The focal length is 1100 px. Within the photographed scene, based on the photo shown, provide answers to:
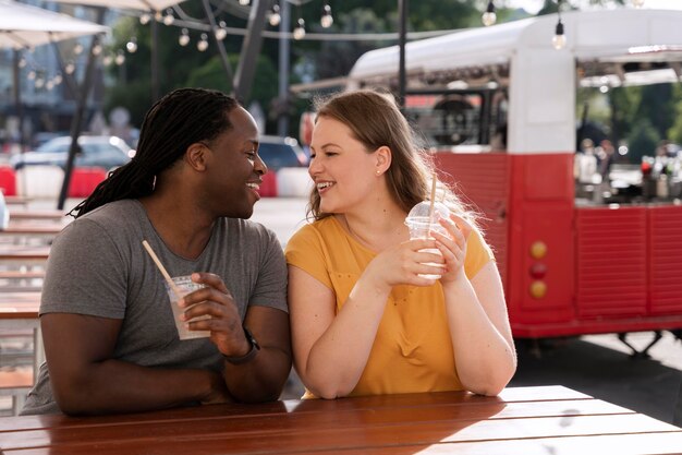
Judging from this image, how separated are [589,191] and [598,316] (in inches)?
41.6

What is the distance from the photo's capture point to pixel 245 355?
2928 millimetres

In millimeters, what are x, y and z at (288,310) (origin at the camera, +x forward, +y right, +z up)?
(3256, -156, -245)

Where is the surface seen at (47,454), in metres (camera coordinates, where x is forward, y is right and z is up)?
(2.46, -0.66, -0.51)

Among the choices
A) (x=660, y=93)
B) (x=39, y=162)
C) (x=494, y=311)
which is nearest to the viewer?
(x=494, y=311)

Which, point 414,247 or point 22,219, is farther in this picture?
point 22,219

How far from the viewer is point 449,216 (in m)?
3.13

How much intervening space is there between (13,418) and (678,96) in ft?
29.1

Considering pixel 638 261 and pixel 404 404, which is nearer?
pixel 404 404

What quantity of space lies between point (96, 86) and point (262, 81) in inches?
1303

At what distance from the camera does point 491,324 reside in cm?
321

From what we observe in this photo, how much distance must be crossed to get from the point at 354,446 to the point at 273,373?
0.54 metres

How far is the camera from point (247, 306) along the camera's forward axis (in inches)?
126

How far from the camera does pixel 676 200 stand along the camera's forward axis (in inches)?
360

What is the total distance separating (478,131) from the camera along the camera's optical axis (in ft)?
33.9

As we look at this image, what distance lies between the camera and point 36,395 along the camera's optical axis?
3156 millimetres

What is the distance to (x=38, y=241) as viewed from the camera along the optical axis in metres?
11.7

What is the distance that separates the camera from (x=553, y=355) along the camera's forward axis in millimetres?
9828

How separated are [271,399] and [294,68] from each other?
168 feet

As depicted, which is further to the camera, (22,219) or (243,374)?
(22,219)

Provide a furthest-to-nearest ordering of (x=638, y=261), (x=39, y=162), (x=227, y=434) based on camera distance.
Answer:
(x=39, y=162)
(x=638, y=261)
(x=227, y=434)

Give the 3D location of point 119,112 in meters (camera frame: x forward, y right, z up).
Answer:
(55.06, -11.10, 5.73)

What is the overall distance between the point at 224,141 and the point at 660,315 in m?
6.55
